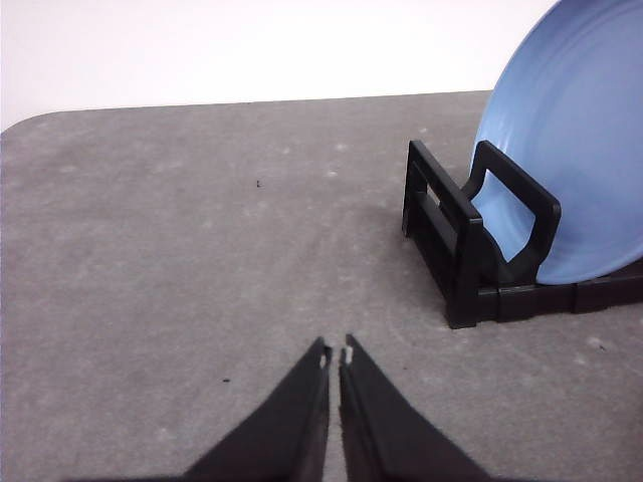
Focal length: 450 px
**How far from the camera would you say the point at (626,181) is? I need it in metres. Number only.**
0.268

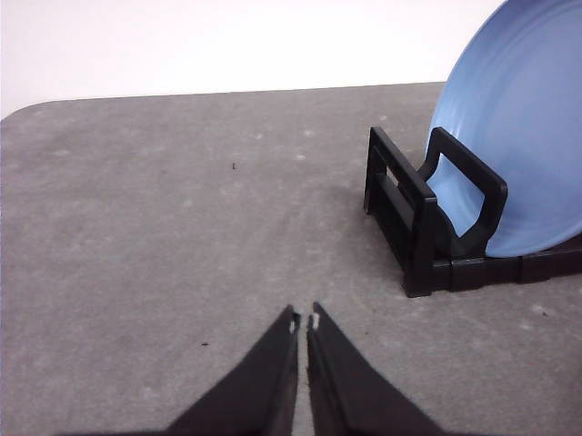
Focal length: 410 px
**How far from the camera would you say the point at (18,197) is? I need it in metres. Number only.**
0.413

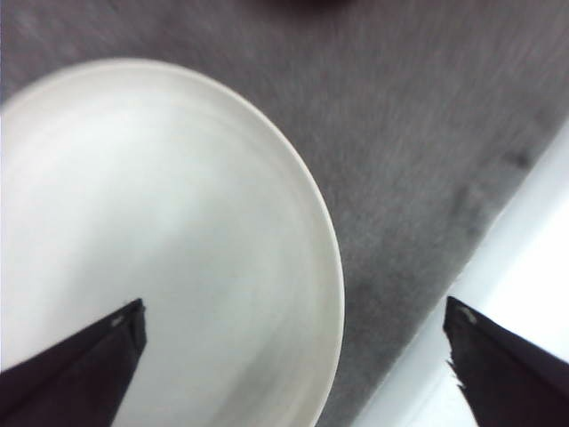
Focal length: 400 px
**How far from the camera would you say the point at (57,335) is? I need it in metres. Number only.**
0.203

